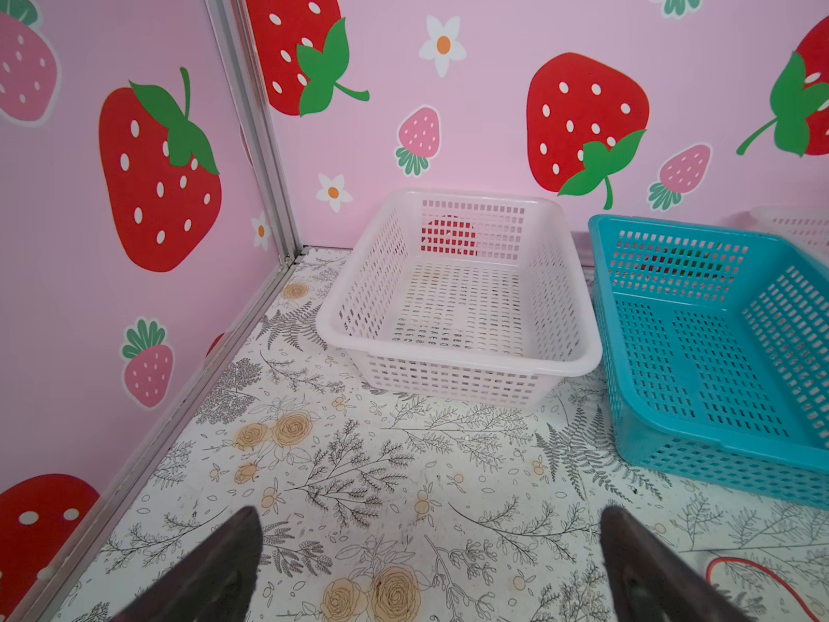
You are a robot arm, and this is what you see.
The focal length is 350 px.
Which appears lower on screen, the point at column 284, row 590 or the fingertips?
The point at column 284, row 590 is lower in the picture.
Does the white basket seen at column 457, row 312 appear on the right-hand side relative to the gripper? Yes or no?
yes
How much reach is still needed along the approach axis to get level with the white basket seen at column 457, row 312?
The white basket seen at column 457, row 312 is 15.3in ahead.
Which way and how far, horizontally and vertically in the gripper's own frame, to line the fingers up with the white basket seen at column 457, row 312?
Move the gripper 1.5in right and 4.6in down.
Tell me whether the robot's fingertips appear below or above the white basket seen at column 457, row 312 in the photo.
In the photo, the robot's fingertips are below the white basket seen at column 457, row 312.
